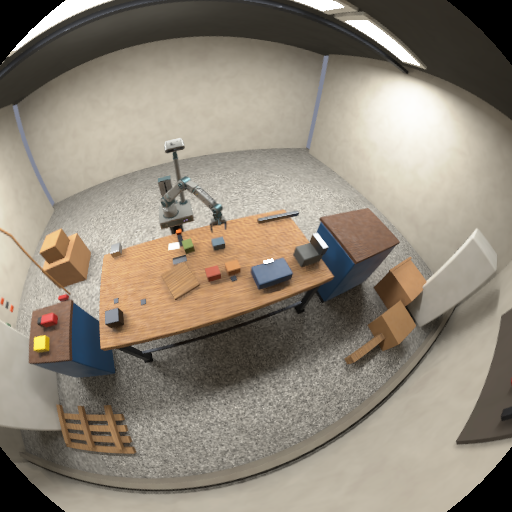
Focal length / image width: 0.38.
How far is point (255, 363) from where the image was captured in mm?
1880

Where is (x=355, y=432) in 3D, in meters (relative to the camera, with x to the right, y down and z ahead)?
(1.047, 1.857, 1.213)

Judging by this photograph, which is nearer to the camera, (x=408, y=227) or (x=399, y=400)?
(x=399, y=400)

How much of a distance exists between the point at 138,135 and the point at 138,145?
292mm

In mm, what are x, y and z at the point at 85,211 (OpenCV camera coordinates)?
(-4107, -1072, 3258)

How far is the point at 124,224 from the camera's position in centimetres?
304.0

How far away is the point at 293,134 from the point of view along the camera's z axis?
5.46m

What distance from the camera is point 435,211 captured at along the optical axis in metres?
2.55

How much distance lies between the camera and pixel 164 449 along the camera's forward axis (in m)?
1.11

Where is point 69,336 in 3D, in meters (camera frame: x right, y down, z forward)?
(-1.632, 0.704, 1.005)

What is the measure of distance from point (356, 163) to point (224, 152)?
3784 millimetres

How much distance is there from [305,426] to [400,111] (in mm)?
5505

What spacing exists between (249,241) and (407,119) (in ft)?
13.59

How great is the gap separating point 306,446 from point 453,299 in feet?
8.30

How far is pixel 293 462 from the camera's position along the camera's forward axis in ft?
3.70

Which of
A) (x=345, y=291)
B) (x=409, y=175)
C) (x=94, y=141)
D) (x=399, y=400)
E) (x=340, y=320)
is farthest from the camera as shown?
(x=94, y=141)

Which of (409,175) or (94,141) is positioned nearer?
(409,175)

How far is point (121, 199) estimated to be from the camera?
353.3cm

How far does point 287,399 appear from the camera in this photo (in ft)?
5.36

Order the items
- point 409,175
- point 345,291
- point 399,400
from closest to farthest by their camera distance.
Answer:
point 399,400 → point 345,291 → point 409,175

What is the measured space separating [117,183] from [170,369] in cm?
481.7

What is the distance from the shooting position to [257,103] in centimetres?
425.9

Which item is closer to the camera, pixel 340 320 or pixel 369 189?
pixel 340 320
